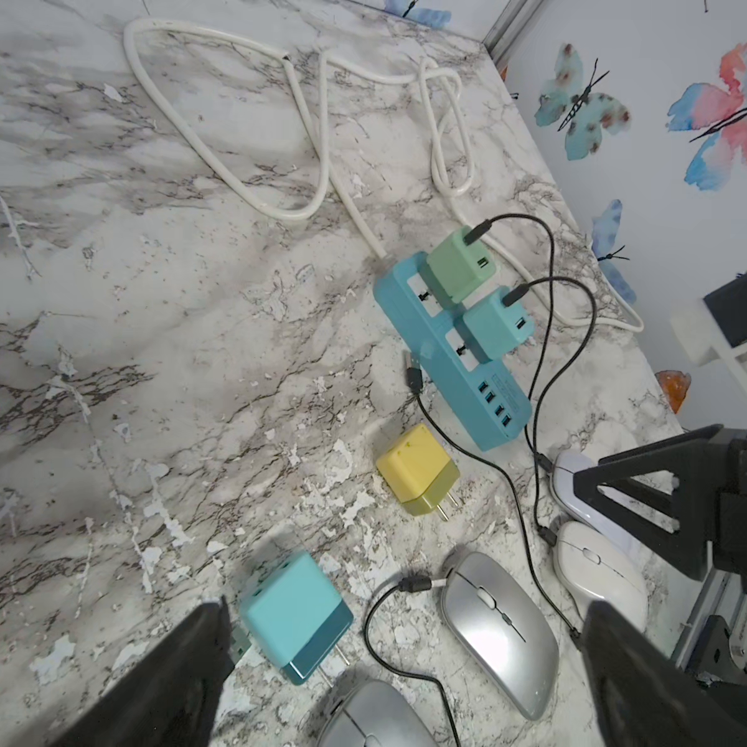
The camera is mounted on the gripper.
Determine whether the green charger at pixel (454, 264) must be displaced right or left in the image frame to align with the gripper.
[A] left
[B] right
A
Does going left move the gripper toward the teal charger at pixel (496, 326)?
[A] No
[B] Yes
A
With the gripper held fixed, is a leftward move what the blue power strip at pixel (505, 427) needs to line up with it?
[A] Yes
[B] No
A
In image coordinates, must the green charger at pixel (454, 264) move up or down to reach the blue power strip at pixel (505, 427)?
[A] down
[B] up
A
